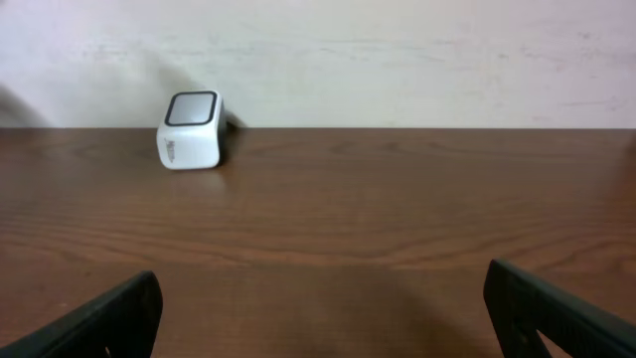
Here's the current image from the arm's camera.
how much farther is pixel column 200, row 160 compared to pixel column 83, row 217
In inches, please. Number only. 3
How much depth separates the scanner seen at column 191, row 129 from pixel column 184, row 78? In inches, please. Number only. 5
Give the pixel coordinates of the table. column 398, row 219
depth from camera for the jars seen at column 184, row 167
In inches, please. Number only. No jars in this image.
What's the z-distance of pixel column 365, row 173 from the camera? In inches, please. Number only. 18
